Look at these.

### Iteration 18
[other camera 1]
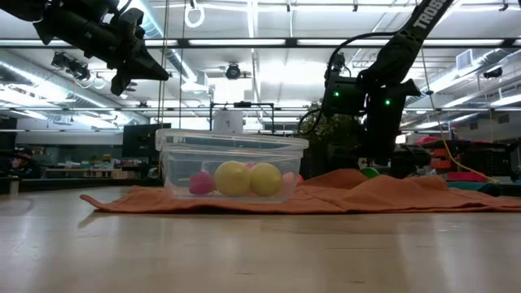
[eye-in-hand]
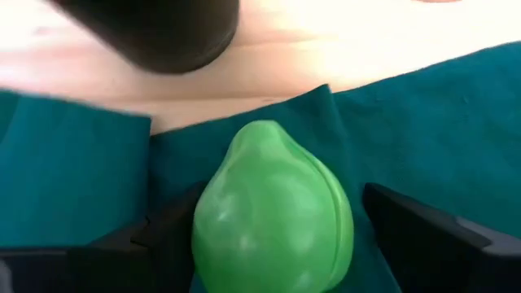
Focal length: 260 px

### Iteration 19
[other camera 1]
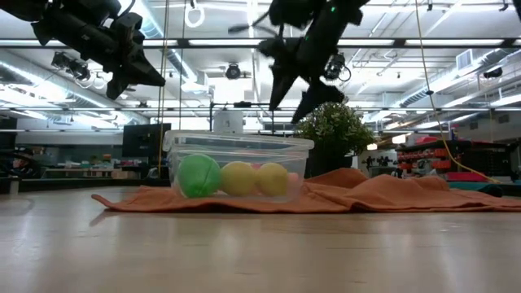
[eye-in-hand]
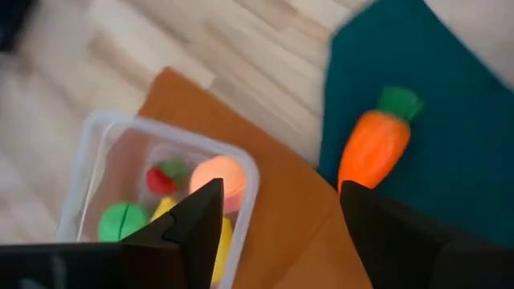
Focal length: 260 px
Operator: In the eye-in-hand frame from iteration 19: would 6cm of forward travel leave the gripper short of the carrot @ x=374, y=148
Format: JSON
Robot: {"answer": true}
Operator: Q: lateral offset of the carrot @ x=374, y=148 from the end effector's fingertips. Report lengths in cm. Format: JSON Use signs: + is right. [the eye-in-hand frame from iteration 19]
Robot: {"right_cm": 7.7}
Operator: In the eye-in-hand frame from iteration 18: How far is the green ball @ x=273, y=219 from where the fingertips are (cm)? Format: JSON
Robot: {"answer_cm": 4.1}
